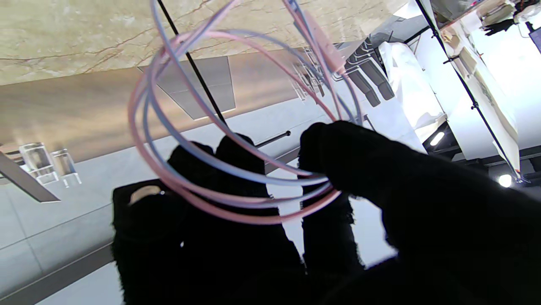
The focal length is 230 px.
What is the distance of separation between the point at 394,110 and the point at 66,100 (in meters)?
1.254

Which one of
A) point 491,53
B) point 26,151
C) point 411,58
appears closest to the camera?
point 26,151

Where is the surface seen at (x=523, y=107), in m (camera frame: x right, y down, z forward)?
(3.437, -0.612, 3.067)

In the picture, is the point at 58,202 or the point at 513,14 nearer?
the point at 58,202

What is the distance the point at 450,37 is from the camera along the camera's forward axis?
5.821 ft

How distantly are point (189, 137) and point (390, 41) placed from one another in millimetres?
4931

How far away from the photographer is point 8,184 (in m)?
0.334

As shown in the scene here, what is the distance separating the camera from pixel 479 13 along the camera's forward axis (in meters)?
1.780

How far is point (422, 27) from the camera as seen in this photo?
429.9cm

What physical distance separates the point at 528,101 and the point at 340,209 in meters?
4.491

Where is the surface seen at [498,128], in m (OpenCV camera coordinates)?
(1.751, -0.183, 1.739)

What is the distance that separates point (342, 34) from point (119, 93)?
0.705m

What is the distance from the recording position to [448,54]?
1639 mm

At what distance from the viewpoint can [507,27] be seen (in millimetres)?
1899

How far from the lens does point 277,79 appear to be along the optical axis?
29.06 inches

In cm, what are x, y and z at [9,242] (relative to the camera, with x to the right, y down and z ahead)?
(-36.5, 12.6, 31.5)

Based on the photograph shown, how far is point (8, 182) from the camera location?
33.4 centimetres

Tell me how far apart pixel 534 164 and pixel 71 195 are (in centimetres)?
591.5

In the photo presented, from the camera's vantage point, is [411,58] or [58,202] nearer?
[58,202]

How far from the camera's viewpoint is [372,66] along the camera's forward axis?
1.143 m

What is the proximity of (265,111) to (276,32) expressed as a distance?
0.205 meters

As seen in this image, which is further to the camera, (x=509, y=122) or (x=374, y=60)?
(x=509, y=122)

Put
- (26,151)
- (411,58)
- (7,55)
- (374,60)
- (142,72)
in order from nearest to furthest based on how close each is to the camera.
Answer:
(7,55) < (26,151) < (142,72) < (374,60) < (411,58)
